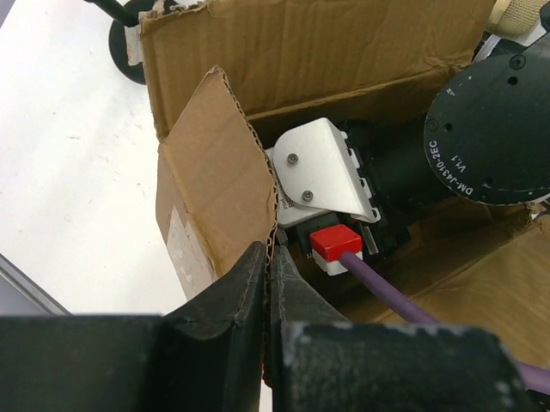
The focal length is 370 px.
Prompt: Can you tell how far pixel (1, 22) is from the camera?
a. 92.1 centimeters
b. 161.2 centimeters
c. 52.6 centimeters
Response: c. 52.6 centimeters

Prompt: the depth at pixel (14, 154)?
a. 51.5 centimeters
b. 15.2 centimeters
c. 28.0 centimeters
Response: a. 51.5 centimeters

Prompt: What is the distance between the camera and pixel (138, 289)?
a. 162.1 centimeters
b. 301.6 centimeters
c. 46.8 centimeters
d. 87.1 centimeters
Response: c. 46.8 centimeters

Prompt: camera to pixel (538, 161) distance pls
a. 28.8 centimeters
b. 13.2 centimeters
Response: b. 13.2 centimeters

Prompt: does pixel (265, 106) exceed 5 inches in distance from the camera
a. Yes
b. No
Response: a. Yes

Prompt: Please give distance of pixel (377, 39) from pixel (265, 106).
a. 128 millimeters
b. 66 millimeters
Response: b. 66 millimeters

